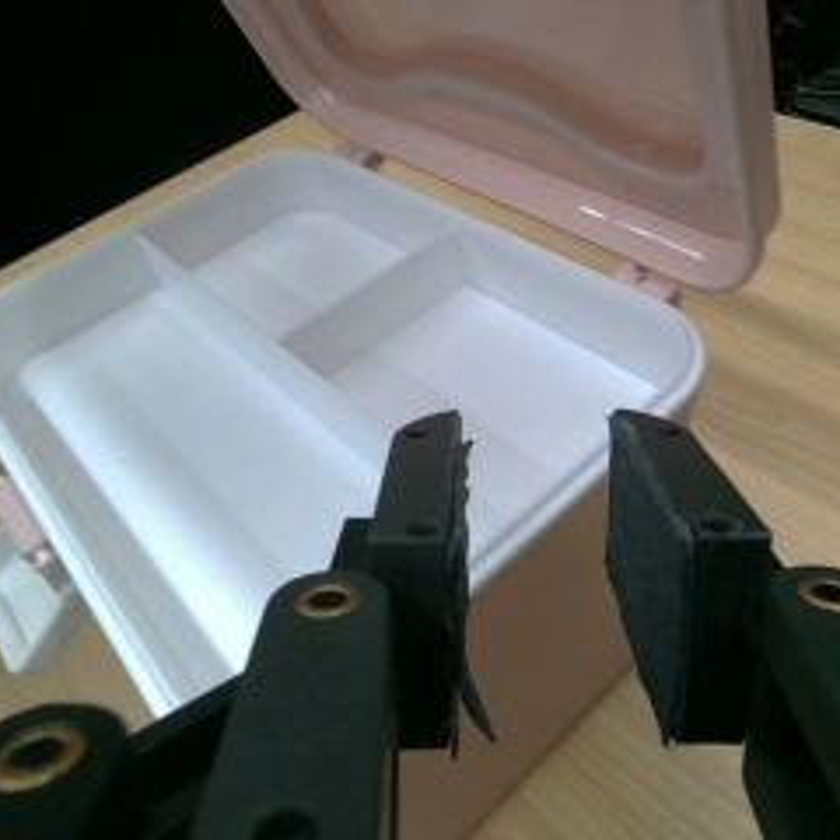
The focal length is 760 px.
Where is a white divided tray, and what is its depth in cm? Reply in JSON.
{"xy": [194, 376], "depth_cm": 26.2}
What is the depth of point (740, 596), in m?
0.073
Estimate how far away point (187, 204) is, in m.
0.298
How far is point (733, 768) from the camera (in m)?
0.248
